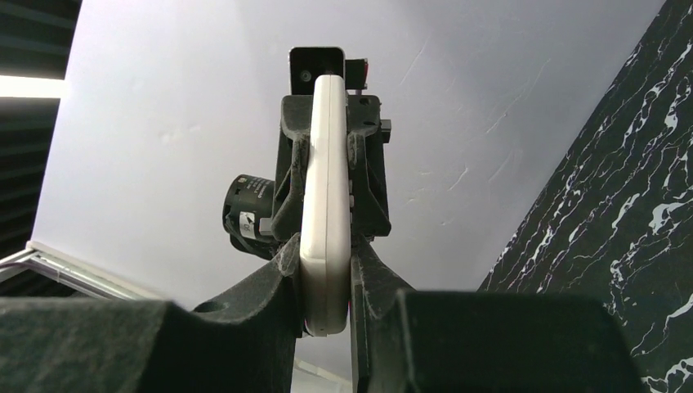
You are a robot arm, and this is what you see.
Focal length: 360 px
Of the spot at pixel (x=13, y=160) and the spot at pixel (x=619, y=191), the one sitting further away is the spot at pixel (x=13, y=160).
The camera sees the spot at pixel (x=192, y=124) at a depth of 71.3 cm.
Of the two, the spot at pixel (x=162, y=295) and the spot at pixel (x=226, y=142), the farther is the spot at pixel (x=162, y=295).
When the spot at pixel (x=391, y=87) and the spot at pixel (x=671, y=377) are compared by camera distance, the farther is the spot at pixel (x=391, y=87).
The real-world distance between the spot at pixel (x=162, y=295) and the spot at pixel (x=226, y=142) is approximately 40.8 cm.
